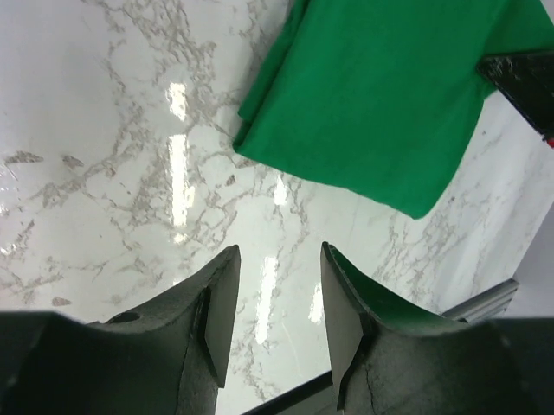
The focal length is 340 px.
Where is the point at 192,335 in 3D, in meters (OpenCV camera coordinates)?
(-0.019, 0.027, 0.073)

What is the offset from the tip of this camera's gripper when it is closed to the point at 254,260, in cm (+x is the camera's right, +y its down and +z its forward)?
(-2.1, 2.3, 12.5)

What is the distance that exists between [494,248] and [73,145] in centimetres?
61.3

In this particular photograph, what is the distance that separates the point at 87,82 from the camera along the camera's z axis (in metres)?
0.16

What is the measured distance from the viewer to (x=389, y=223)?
35.6cm

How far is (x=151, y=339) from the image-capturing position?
0.05m

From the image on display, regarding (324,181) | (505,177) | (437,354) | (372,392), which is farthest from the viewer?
(505,177)

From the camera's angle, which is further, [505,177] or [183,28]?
[505,177]

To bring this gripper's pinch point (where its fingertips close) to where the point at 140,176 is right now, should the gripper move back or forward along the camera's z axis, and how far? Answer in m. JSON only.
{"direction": "forward", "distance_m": 0.046}

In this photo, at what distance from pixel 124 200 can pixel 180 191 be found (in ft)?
0.11

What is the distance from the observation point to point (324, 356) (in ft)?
1.35

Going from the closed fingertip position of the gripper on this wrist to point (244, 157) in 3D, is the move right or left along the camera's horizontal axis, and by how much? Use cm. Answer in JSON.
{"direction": "left", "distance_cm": 2.3}

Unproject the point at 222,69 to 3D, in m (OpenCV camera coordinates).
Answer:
(-0.034, -0.079, 0.192)

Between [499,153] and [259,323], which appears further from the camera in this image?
[499,153]

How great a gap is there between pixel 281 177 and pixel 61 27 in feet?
0.50

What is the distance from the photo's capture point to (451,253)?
47.5cm

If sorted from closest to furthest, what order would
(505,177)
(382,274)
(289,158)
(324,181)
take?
(289,158) < (324,181) < (382,274) < (505,177)

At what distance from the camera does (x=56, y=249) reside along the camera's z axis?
7.42 inches

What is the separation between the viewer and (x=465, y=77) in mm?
296

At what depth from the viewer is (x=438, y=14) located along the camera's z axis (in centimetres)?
25.2

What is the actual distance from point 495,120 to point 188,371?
1.385ft

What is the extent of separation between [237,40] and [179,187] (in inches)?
3.65

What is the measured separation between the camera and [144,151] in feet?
0.62

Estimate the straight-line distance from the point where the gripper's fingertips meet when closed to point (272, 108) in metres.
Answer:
0.10

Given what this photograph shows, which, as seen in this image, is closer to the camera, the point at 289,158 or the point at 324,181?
the point at 289,158

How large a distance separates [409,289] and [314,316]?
168 millimetres

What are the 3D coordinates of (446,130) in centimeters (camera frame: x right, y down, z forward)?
(15.3, -7.3, 31.4)
